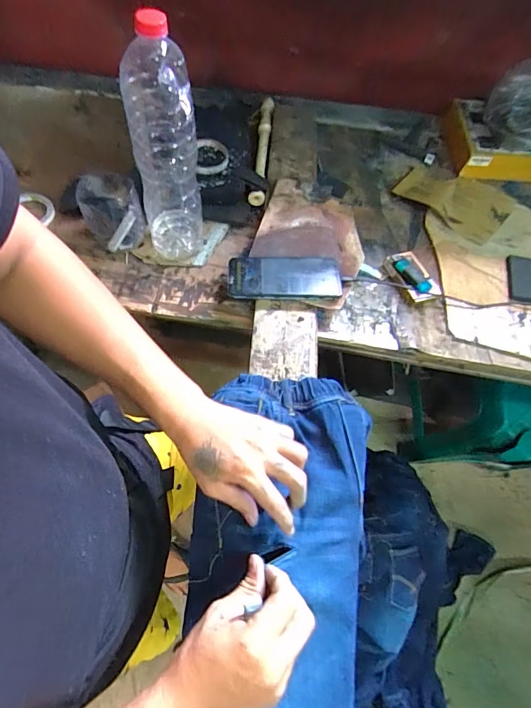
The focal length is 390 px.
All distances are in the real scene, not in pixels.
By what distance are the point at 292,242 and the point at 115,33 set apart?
2.477 ft

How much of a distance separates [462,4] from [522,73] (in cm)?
17.4

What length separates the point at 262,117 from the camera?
806mm

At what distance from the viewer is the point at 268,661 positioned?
1.025ft

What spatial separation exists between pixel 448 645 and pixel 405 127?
144.6cm

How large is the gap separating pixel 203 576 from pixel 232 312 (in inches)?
14.03

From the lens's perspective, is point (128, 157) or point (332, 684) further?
point (128, 157)

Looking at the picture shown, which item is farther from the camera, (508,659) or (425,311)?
(508,659)

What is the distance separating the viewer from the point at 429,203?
0.756 metres

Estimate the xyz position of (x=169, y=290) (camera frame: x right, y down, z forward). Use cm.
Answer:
(-15.9, -10.5, 62.3)

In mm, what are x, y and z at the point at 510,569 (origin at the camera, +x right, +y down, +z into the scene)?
(771, 680, 1315)

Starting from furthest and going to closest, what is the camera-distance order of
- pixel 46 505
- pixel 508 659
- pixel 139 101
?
pixel 508 659, pixel 139 101, pixel 46 505

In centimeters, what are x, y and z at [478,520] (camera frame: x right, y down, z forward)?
(71.0, 55.7, 138.4)

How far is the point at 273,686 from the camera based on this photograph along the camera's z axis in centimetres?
31.2

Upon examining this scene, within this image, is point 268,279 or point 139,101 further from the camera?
point 268,279

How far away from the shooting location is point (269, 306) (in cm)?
59.5

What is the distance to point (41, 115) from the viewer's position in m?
0.842

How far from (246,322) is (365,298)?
0.205m

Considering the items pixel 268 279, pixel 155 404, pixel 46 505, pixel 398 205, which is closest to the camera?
pixel 46 505

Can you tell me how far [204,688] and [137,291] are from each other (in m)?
0.503

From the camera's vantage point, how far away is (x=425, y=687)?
3.117ft

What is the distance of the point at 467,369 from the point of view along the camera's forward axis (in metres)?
0.697

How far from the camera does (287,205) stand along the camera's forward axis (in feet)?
2.213
